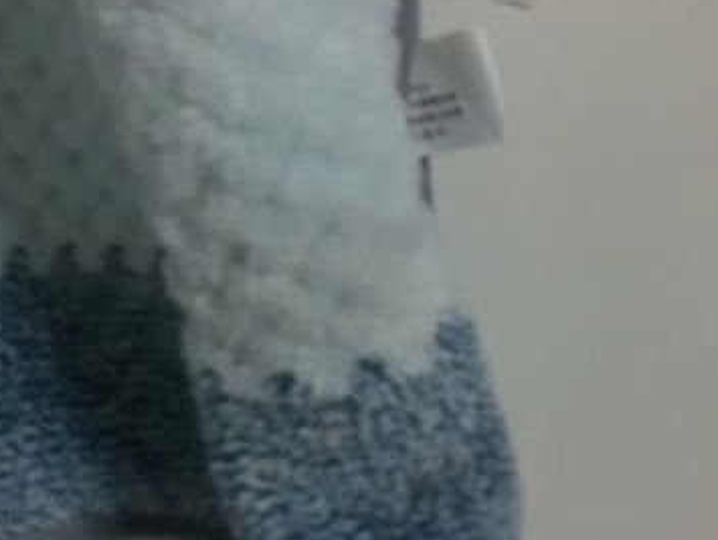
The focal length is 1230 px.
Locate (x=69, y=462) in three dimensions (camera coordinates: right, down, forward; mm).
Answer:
(-45, 30, 188)

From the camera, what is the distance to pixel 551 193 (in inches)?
10.00

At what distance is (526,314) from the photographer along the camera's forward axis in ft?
0.856

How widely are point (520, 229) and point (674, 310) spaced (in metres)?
0.050

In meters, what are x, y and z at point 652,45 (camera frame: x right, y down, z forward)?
(0.058, -0.045, 0.256)

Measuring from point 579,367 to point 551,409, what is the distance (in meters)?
0.011

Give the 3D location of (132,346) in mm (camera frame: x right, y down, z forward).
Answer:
(-35, 12, 186)

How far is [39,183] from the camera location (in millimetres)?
176

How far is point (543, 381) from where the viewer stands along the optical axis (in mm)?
268

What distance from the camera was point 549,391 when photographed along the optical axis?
0.270 meters

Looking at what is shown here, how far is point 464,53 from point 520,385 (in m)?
0.079

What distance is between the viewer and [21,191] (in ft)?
0.575

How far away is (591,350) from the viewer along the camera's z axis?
273mm

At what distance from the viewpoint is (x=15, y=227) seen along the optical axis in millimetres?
176

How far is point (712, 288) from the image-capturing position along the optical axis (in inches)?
11.26

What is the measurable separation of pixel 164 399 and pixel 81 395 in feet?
0.042

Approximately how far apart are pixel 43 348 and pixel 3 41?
4.5cm

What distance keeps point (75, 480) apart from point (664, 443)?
15.4 centimetres
